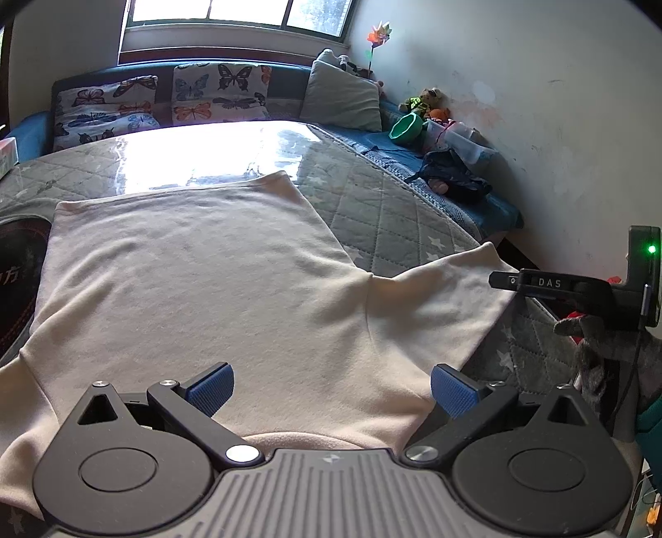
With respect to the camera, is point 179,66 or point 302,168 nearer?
point 302,168

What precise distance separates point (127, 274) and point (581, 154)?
6.626 feet

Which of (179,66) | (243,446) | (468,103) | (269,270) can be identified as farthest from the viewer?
(468,103)

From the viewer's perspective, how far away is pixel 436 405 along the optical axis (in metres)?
0.201

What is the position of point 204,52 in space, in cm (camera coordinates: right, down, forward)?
(-91.2, -166.3, 149.5)

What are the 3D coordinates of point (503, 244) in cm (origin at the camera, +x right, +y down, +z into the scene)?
(110.5, -33.0, 182.6)

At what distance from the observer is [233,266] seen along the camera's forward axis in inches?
9.46

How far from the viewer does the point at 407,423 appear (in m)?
0.168

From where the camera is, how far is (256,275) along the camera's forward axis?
240 millimetres

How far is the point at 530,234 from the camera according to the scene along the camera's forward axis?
5.399ft

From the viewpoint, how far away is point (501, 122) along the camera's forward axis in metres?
1.556

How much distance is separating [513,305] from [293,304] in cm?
25.8

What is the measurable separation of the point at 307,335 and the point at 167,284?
0.372 ft

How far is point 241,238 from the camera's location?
26.8 centimetres

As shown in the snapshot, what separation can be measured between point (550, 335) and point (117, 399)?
39.6cm

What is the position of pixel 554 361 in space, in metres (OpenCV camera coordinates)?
(0.239, 0.074, 0.273)

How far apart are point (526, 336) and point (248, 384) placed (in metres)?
0.282

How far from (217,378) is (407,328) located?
0.530 ft

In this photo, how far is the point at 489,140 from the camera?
1.668 meters

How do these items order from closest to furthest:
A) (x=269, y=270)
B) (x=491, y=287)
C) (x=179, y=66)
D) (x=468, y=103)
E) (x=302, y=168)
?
(x=269, y=270), (x=491, y=287), (x=302, y=168), (x=179, y=66), (x=468, y=103)

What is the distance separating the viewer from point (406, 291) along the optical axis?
26.1 centimetres
